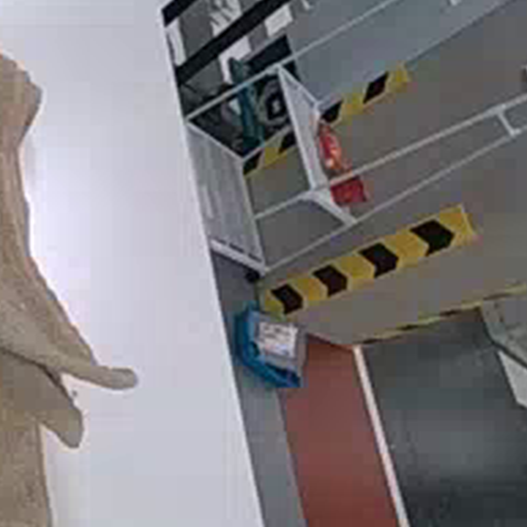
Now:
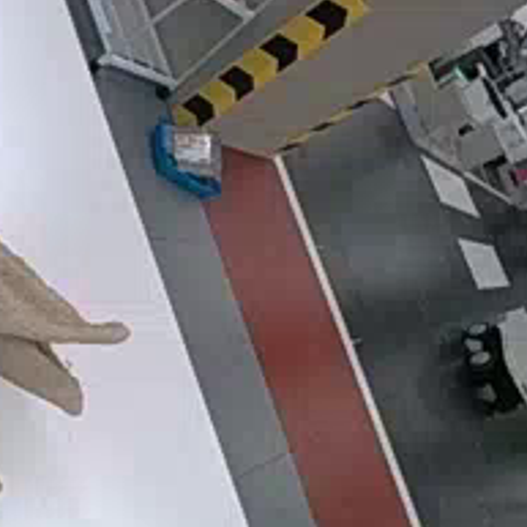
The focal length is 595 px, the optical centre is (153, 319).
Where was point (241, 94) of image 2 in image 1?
[333, 291]
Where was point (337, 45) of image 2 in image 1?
[438, 262]
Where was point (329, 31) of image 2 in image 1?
[431, 249]
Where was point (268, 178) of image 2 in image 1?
[345, 368]
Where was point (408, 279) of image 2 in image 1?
[480, 488]
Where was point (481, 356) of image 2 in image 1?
out of view
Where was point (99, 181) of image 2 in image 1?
out of view
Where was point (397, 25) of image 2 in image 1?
[502, 251]
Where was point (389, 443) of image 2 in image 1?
out of view
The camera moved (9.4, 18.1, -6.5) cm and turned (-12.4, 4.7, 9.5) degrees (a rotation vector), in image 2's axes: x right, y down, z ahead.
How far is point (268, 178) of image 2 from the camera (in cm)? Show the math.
Match in image 1: (345, 368)
Lens distortion: small
Corrected for the turn = (345, 368) rotated by (12.4, -4.7, -9.5) degrees = (289, 211)
Parallax in y = 211 − 178 = 33 px
Pixels from centre = 211 − 319 = -108 px
Depth = (focal length × move down − pixels from centre × move ahead) / parallax = (595 × 18.1 − (-108) × (-6.5)) / 33 = (10769.5 − 702) / 33 = 10067.5 / 33 = 305.1 cm
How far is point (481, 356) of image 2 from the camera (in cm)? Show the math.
Match in image 1: out of view, so can't triangulate
Depth by eye ≈ 445.1 cm
